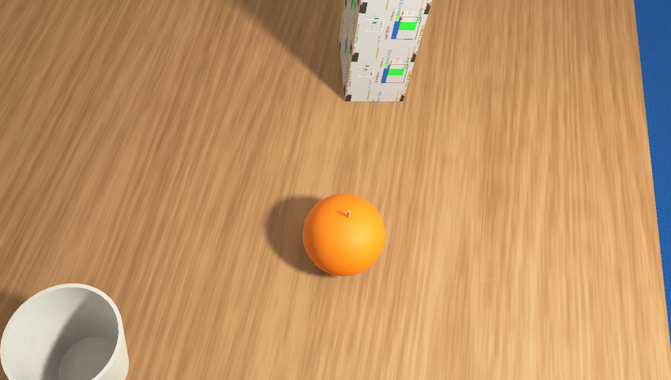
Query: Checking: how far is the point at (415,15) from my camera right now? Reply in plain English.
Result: Roughly 0.581 m from the viewpoint.
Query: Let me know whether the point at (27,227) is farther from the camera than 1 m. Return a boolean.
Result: False
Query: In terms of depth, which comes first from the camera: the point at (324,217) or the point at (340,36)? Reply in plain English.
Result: Looks like the point at (324,217).
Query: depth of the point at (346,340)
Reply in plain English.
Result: About 0.551 m.
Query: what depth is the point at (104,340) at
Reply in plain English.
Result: I'd say 0.528 m.
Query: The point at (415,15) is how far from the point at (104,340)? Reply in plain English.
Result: Looks like 0.404 m.
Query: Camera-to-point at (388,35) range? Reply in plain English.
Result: It's 0.601 m away.
